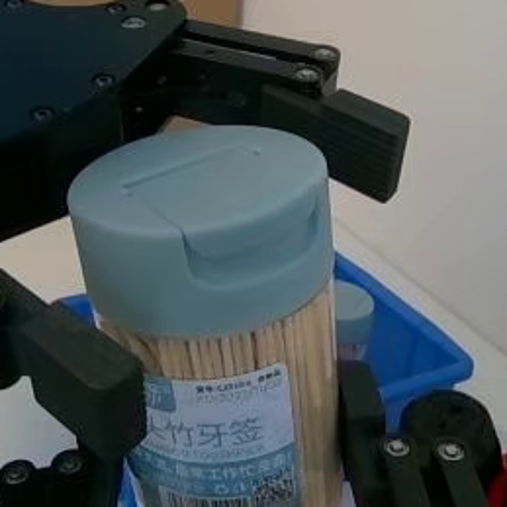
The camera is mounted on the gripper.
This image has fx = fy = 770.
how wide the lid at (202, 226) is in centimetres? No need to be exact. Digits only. 4
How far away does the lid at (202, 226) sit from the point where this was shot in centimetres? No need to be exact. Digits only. 12
